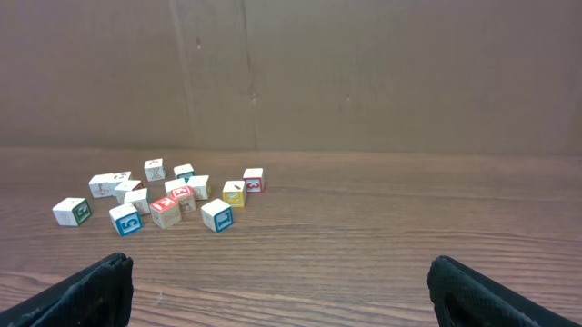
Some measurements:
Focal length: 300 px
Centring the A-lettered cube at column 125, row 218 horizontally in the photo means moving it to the right.
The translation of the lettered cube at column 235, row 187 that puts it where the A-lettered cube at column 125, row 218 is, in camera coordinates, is 0.14 meters left, 0.04 meters down and 0.05 meters back.
